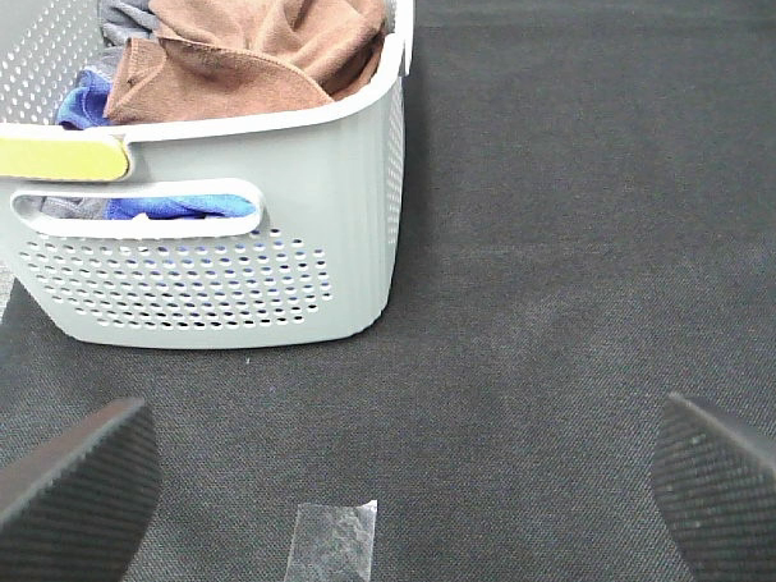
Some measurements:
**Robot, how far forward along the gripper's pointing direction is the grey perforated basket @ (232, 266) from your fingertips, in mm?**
227 millimetres.

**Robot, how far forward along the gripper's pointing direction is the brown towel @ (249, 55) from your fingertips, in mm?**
361 millimetres.

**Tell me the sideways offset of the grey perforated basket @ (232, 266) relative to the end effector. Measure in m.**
Left: 0.093 metres.

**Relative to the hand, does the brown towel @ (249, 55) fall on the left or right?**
Left.

